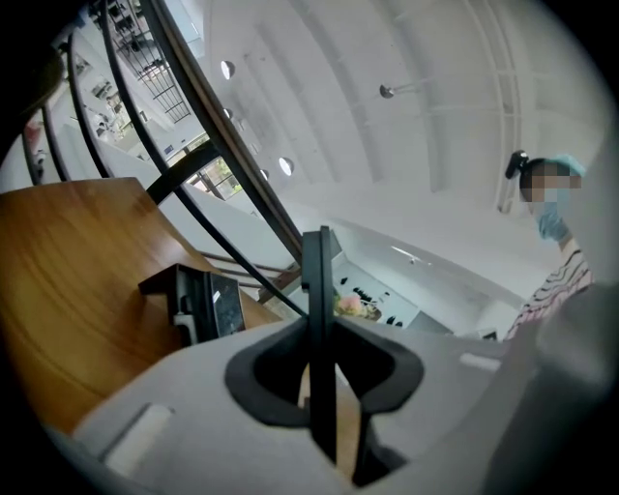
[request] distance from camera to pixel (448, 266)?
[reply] 147 centimeters
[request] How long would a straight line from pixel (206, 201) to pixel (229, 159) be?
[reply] 140 centimeters
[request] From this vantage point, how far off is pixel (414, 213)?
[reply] 230 centimeters
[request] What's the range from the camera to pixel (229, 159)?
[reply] 39 centimeters
